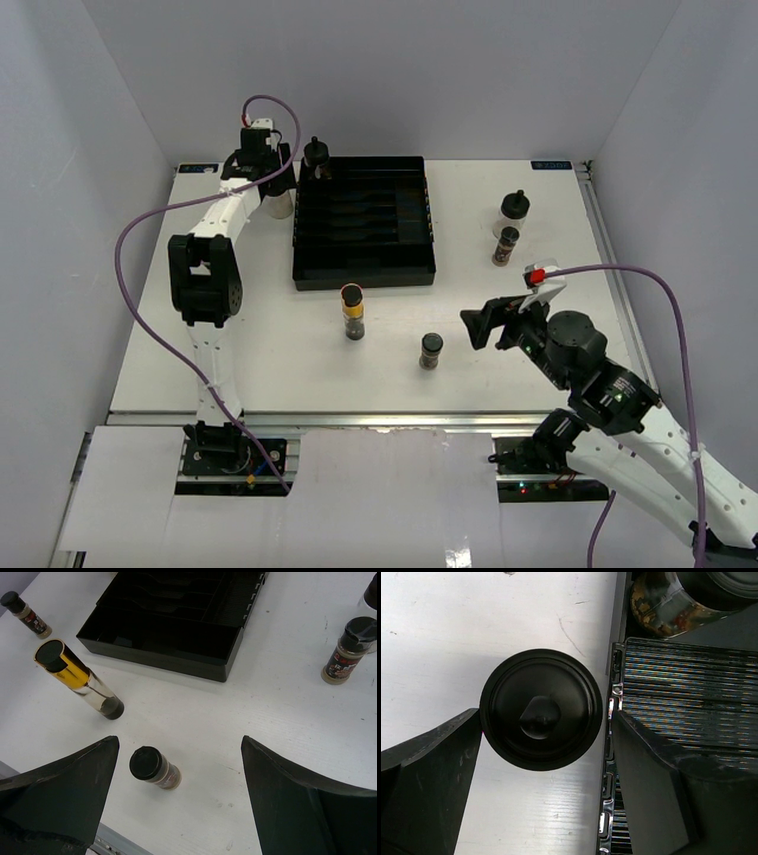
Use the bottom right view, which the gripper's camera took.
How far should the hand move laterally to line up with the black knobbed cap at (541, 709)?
left by 0.1 centimetres
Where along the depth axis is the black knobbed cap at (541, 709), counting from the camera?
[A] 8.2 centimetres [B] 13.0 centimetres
B
